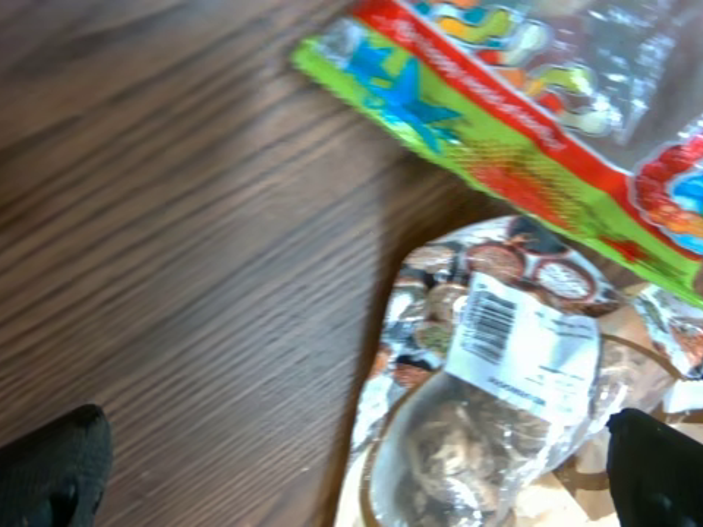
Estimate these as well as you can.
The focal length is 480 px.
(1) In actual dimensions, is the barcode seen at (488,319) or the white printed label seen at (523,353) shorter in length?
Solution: The barcode
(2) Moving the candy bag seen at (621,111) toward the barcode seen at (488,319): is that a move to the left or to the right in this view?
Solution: Left
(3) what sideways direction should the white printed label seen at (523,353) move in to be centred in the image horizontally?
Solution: Left
